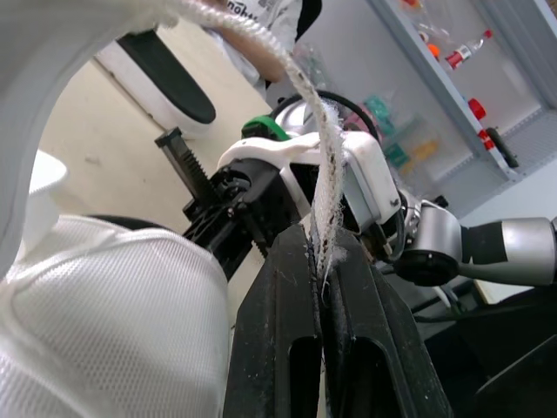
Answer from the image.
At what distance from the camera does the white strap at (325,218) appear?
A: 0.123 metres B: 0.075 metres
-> B
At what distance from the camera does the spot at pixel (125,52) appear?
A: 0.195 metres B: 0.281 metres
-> B
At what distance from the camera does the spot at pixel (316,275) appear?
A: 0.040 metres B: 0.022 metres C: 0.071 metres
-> C
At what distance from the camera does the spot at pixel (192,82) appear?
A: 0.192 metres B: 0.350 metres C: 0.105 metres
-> B
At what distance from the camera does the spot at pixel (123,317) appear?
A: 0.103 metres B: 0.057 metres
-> A
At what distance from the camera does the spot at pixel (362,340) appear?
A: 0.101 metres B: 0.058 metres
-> B
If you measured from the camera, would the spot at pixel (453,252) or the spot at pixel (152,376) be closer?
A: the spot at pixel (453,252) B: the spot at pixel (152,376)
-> B
